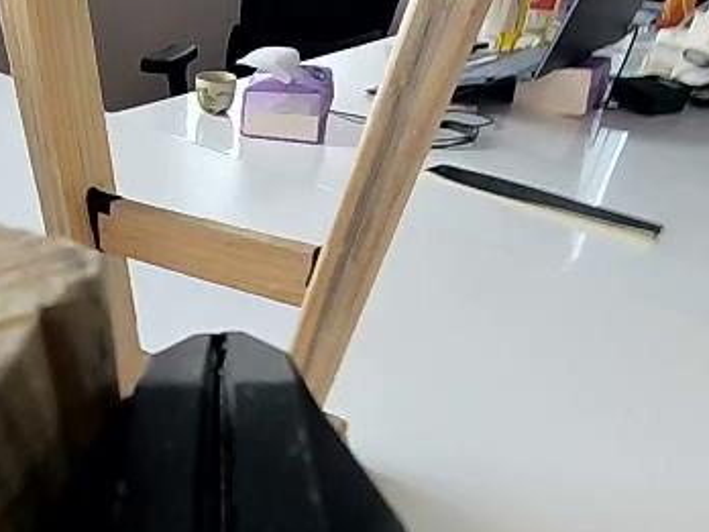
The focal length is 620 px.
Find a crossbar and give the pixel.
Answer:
(202,249)

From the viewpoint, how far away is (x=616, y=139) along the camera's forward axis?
85.4cm

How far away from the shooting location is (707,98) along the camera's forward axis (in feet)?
3.309

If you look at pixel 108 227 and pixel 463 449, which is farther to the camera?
pixel 463 449

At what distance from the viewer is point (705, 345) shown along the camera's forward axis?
473 mm

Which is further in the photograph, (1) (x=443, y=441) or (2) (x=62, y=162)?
(1) (x=443, y=441)

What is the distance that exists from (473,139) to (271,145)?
0.247 metres

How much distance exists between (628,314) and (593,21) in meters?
0.494

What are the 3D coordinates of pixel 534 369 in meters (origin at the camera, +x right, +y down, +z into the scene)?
(0.113, 0.068, 0.421)

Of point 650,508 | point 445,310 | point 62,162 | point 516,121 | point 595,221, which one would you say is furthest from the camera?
point 516,121

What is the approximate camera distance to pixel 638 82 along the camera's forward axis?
0.970 metres

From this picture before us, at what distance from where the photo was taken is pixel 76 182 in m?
0.237

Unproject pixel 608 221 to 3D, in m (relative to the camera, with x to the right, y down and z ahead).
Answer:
(0.230, -0.039, 0.637)

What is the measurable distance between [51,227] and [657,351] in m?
0.397

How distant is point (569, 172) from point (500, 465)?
0.477 meters

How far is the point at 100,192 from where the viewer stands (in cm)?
24.5

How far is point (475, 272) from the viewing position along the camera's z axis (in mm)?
527

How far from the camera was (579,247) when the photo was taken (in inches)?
23.03
